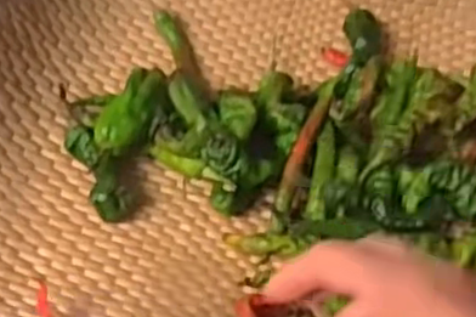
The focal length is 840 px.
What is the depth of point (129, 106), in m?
0.560
